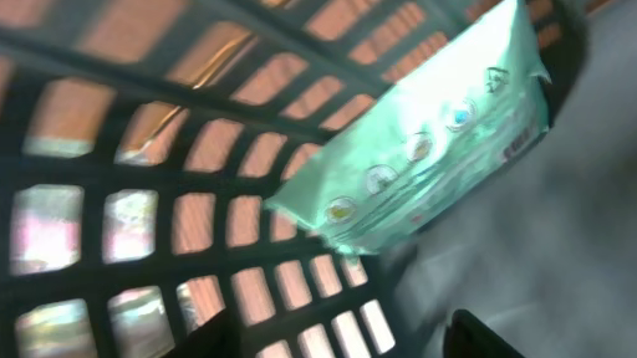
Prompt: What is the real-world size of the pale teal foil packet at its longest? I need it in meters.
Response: 0.103 m

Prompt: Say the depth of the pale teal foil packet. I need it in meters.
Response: 0.138 m

